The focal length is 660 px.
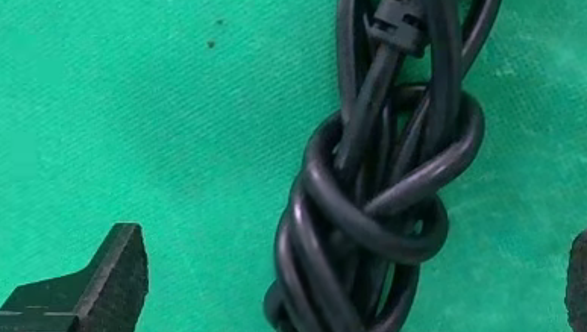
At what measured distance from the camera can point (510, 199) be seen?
0.18m

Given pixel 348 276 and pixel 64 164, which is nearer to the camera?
pixel 348 276

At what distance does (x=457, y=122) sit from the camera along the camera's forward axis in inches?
6.20

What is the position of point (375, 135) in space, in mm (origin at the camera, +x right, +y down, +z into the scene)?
(20, -7, 163)

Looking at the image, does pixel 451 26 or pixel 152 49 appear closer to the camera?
pixel 451 26

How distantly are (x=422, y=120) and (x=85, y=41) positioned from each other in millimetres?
103

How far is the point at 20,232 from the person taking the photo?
21.5 centimetres

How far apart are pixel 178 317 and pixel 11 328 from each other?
9.8 cm

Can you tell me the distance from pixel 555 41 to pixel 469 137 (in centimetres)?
4.2

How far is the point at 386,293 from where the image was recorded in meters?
0.17

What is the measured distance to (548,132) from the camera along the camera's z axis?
17.7 cm

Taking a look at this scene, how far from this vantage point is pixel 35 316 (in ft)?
0.39

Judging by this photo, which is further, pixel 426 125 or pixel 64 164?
pixel 64 164

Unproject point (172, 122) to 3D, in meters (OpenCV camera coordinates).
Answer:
(-0.036, -0.013, 0.198)

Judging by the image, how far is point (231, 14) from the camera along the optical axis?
188 mm

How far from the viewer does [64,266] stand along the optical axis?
0.21m

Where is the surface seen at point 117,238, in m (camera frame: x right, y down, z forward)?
(-0.039, 0.016, 0.148)

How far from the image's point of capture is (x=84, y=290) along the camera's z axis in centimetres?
12.8

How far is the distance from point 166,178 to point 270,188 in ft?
0.11

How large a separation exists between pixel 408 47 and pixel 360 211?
0.04 metres

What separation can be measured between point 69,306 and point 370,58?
9.1cm
